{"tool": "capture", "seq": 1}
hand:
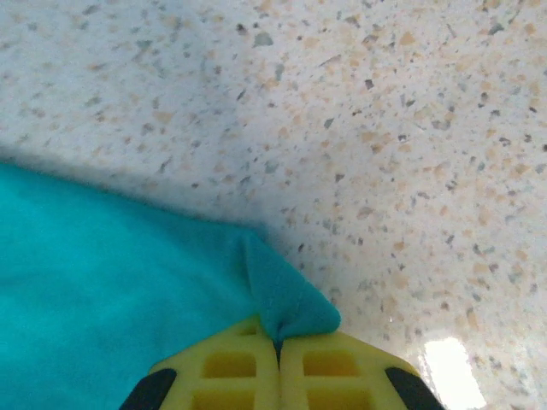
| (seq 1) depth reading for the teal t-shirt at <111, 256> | 4.1 inches |
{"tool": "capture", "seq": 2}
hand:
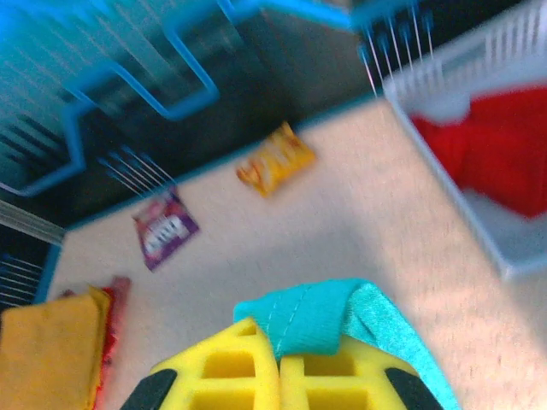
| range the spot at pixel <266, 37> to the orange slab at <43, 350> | 27.3 inches |
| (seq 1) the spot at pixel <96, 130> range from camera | 4.1 inches |
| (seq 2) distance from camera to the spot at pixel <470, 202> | 18.2 inches |
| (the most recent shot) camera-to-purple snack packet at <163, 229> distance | 27.5 inches |
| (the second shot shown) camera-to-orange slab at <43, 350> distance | 24.3 inches |
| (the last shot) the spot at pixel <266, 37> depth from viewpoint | 21.7 inches |
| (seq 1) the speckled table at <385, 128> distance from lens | 3.6 inches |
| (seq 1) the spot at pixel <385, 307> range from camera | 3.8 inches |
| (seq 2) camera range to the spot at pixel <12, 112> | 25.0 inches |
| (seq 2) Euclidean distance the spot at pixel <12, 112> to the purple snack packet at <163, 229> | 14.2 inches |
